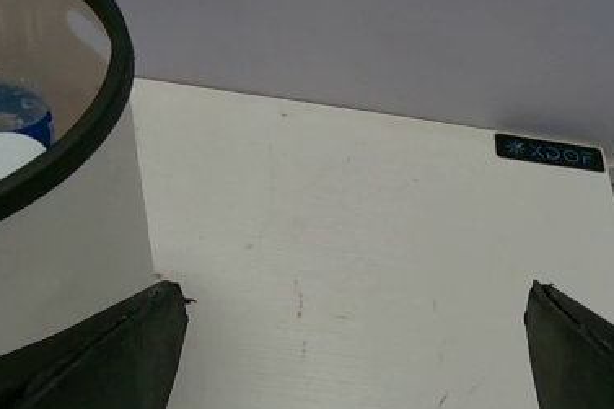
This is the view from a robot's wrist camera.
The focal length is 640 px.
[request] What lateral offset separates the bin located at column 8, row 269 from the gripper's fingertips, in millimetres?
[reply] Probably 149 millimetres left.
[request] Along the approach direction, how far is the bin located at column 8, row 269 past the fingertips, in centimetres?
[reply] About 7.0 centimetres along the axis.
